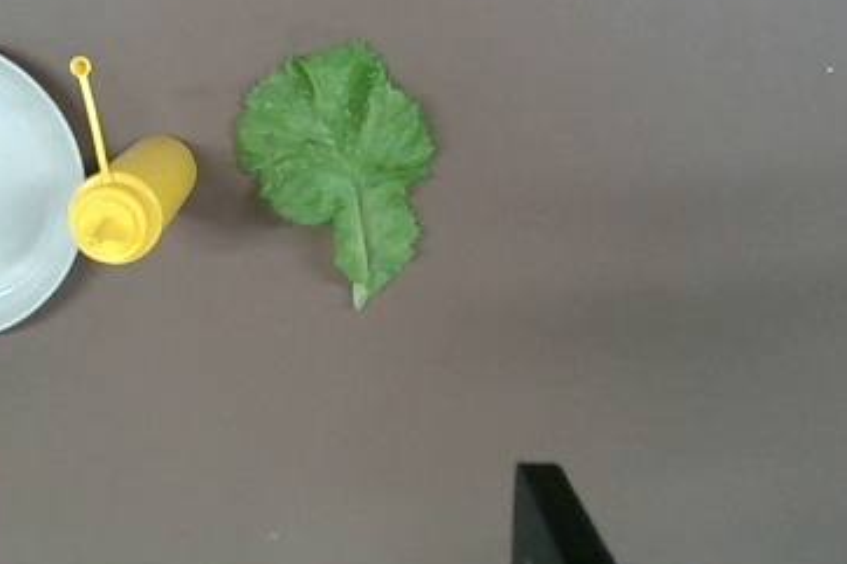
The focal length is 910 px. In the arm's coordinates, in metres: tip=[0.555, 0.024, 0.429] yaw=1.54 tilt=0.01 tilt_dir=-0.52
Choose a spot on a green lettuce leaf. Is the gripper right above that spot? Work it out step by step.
Green lettuce leaf: pixel (335, 143)
Spot straight below the gripper: (296, 166)
Offset right in the picture ≈ 0.025 m
Offset up in the picture ≈ 0.015 m
Picture right, in the arm's axes = (cos(yaw), sin(yaw)) = (cos(1.54), sin(1.54)) = (0.031, 1.000)
Picture up, in the arm's axes = (-sin(yaw), cos(yaw)) = (-1.000, 0.031)
Move = offset right × picture right + offset up × picture up = 0.025 × (0.031, 1.000) + 0.015 × (-1.000, 0.031) = (-0.014, 0.025) m
Goal = tip + move = (0.555, 0.024) + (-0.014, 0.025) = (0.541, 0.049) m
Length of the move = √((-0.014)² + 0.025²) = 0.029 m
Lined up (within 0.02 m)? 0.029 ≥ 0.02, so no
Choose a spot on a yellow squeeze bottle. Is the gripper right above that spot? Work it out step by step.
Yellow squeeze bottle: pixel (120, 209)
Spot straight below the gripper: (296, 166)
Offset right in the picture ≈ -0.083 m
Offset up in the picture ≈ -0.001 m
Picture right, in the arm's axes = (cos(yaw), sin(yaw)) = (cos(1.54), sin(1.54)) = (0.031, 1.000)
Picture up, in the arm's axes = (-sin(yaw), cos(yaw)) = (-1.000, 0.031)
Move = offset right × picture right + offset up × picture up = -0.083 × (0.031, 1.000) + (-0.001) × (-1.000, 0.031) = (-0.002, -0.083) m
Goal = tip + move = (0.555, 0.024) + (-0.002, -0.083) = (0.553, -0.059) m
Length of the move = √((-0.002)² + (-0.083)²) = 0.083 m
Lined up (within 0.02 m)? 0.083 ≥ 0.02, so no
